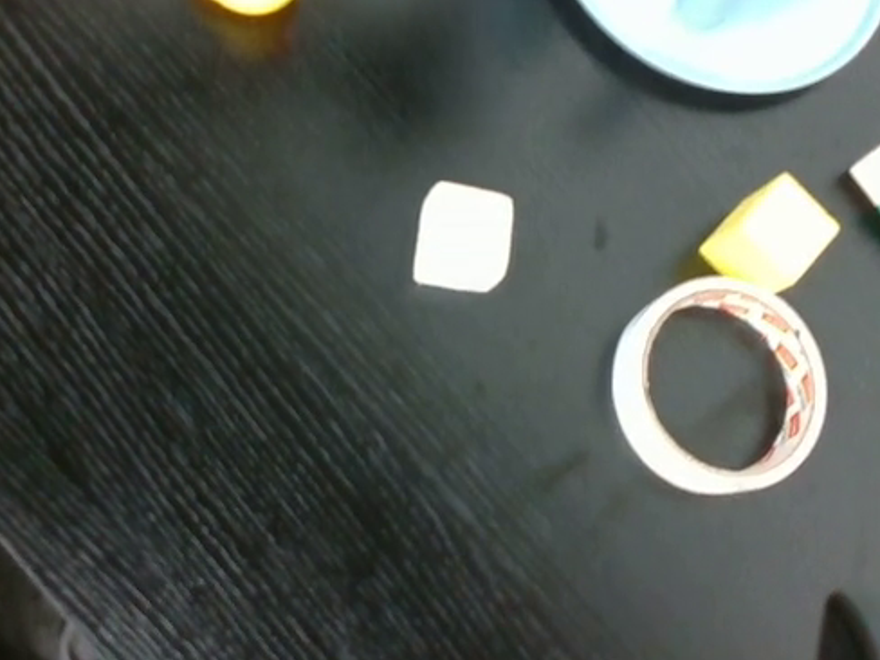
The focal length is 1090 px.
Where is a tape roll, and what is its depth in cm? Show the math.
Pixel: (754, 307)
Endpoints: (719, 278), (719, 495)
Size in the image = 495 - 278 = 217 px
True size: about 9.3 cm
Depth = focal length * true size / size in the image = 1090 * 9.3 / 217 = 46.7 cm
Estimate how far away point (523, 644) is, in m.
0.438
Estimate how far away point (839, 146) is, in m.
0.524
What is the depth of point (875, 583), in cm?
48.8
